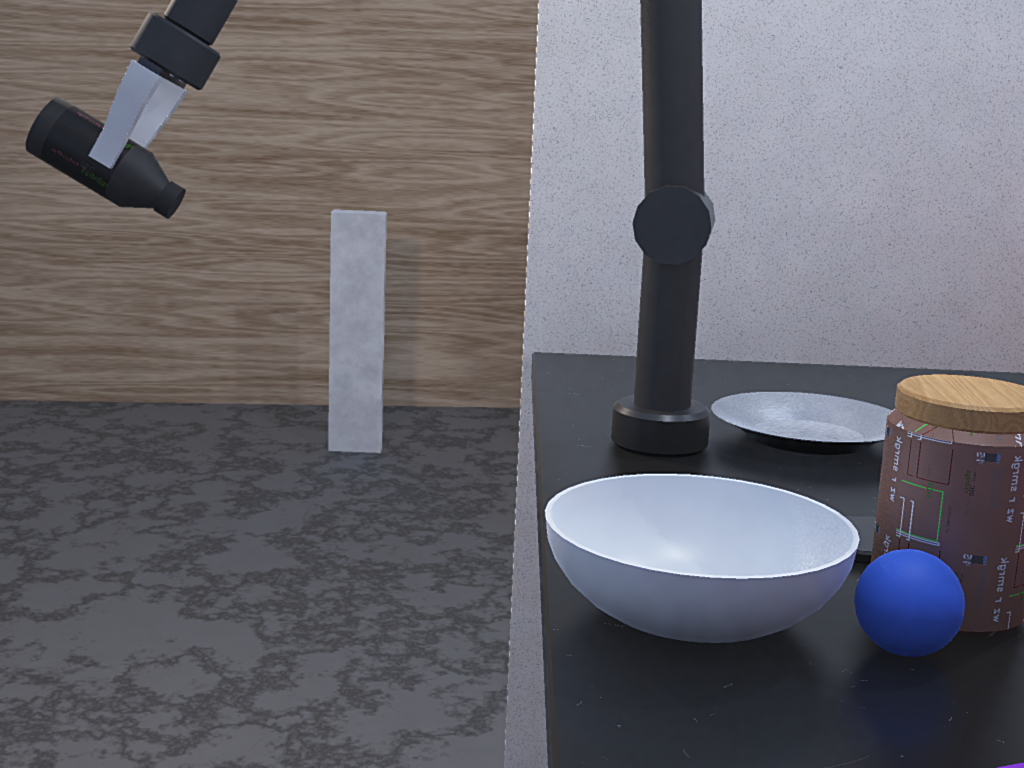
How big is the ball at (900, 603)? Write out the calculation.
Physical size ≈ 5.5 cm
Endpoints: (854, 603), (964, 603)
Size in the image = 964 - 854 = 110 px
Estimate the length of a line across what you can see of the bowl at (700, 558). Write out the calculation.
Physical size ≈ 15.7 cm
Endpoints: (551, 546), (849, 571)
Size in the image = sqrt((849 - 551)^2 + (571 - 546)^2) = 299 px
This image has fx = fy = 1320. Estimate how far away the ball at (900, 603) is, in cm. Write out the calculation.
Distance = focal length * physical size / size in the image = 1320 * 5.5 / 110 = 66.0 cm
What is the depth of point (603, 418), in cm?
117.3
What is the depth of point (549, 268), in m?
1.418
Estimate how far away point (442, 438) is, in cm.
354.2
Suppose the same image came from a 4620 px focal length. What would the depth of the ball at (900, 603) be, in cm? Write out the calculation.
Distance = focal length * physical size / size in the image = 4620 * 5.5 / 110 = 231.0 cm
